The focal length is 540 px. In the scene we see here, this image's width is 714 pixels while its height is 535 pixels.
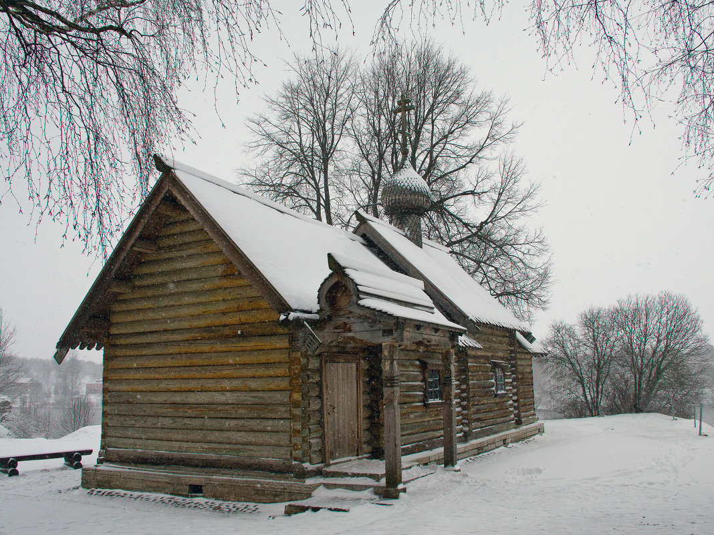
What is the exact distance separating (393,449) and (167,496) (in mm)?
4205

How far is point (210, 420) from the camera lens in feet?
30.2

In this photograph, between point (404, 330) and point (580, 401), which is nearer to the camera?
point (404, 330)

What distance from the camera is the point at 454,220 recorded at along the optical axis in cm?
2338

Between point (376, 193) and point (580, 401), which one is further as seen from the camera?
point (580, 401)

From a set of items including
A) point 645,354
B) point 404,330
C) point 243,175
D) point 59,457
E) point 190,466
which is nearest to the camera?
point 404,330

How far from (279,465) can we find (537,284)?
16.4m

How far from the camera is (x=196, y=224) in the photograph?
31.5 ft

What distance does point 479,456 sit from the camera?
13086 mm

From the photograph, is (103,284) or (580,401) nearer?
(103,284)

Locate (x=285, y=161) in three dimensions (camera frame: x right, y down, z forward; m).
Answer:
(-3.20, -4.78, 24.25)

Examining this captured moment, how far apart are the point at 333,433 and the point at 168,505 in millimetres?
2901

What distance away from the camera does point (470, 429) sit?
13089 millimetres

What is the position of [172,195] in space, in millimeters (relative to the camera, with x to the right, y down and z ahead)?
(-3285, -1291, 9655)

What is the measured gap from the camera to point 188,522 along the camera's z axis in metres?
7.51

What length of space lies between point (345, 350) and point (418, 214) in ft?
29.3

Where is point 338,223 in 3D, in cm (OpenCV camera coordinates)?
(-86, -207, 2522)

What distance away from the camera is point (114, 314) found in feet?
35.0

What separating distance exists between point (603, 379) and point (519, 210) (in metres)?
18.5

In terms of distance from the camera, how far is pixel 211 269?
30.9 feet

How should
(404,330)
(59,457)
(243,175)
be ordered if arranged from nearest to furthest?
(404,330) < (59,457) < (243,175)

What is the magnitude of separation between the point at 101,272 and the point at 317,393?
470 centimetres

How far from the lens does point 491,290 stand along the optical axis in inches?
879
